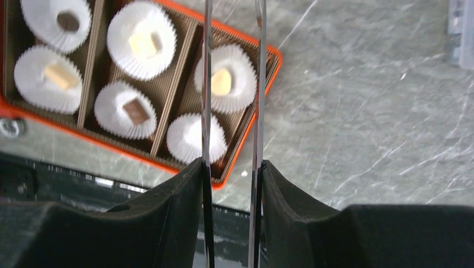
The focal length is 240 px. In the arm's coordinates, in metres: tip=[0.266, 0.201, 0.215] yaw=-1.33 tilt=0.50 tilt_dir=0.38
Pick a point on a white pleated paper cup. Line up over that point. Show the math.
White pleated paper cup: pixel (58, 39)
Where the gripper would land: (248, 97)
Offset right in the image ≈ -0.246 m
Offset up in the image ≈ 0.072 m
Image right, in the arm's axes = (cos(yaw), sin(yaw)) = (cos(-1.33), sin(-1.33)) = (0.238, -0.971)
Image up, in the arm's axes = (-sin(yaw), cos(yaw)) = (0.971, 0.238)
Move = offset right · image right + offset up · image up = -0.246 · (0.238, -0.971) + 0.072 · (0.971, 0.238) = (0.011, 0.256) m
Target = tip + move = (0.266, 0.201) + (0.011, 0.256) = (0.277, 0.457) m
Distance to move = √(0.011² + 0.256²) = 0.256 m
Lined up already (within 0.02 m)? 0.256 ≥ 0.02, so no
